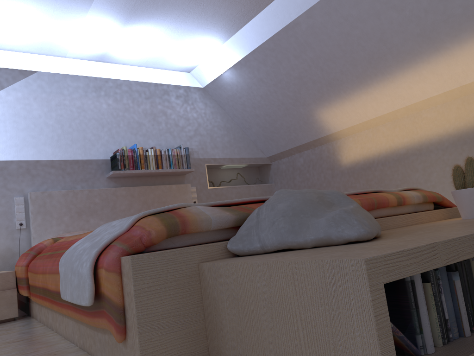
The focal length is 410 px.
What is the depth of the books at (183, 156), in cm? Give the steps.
Edge pixels: (180, 144), (188, 168)
Physical span ≈ 28.4 cm
Span in pixels = √((188 - 180)² + (168 - 144)²) = 25 px
Distance from the camera = focal length · physical span / span in pixels = 410 · 28.4 / 25 = 465.8 cm
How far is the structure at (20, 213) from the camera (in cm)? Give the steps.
Edge pixels: (19, 197), (21, 228)
Physical span ≈ 28.7 cm
Span in pixels = √((21 - 19)² + (228 - 197)²) = 31 px
Distance from the camera = focal length · physical span / span in pixels = 410 · 28.7 / 31 = 379.6 cm
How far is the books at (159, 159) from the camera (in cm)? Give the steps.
Edge pixels: (154, 146), (161, 169)
Physical span ≈ 25.3 cm
Span in pixels = √((161 - 154)² + (169 - 146)²) = 24 px
Distance from the camera = focal length · physical span / span in pixels = 410 · 25.3 / 24 = 432.2 cm
